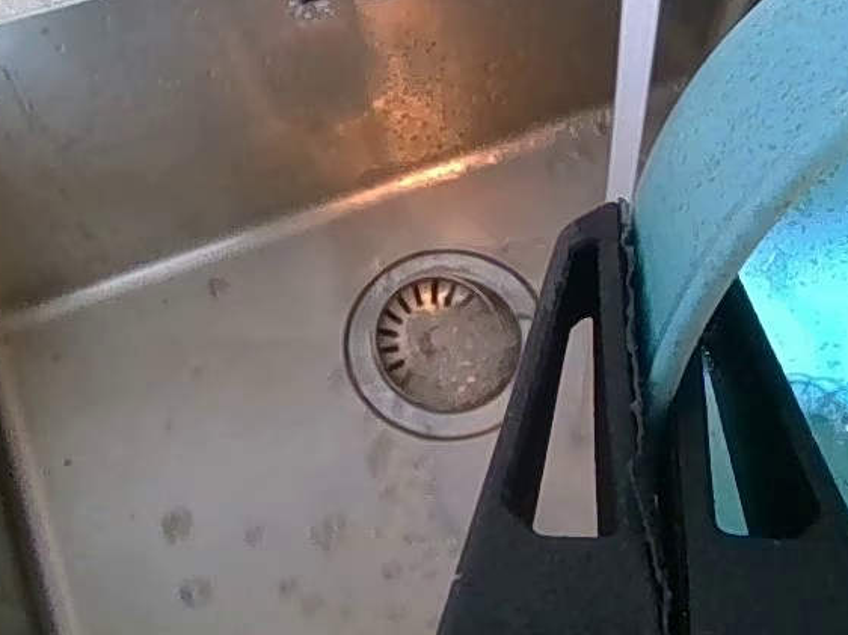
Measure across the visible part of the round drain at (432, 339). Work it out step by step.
True size ≈ 11.2 cm
Opposite edges: (407, 430), (458, 252)
Apparent size = √((458 - 407)² + (430 - 252)²) = 185 px
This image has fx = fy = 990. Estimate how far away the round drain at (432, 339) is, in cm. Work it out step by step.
Distance = focal length × true size / apparent size = 990 × 11.2 / 185 = 59.9 cm
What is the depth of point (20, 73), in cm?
41.7
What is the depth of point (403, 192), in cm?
60.6
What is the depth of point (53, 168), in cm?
47.1
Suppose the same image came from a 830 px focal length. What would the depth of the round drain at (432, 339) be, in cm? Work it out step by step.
Distance = focal length × true size / apparent size = 830 × 11.2 / 185 = 50.2 cm
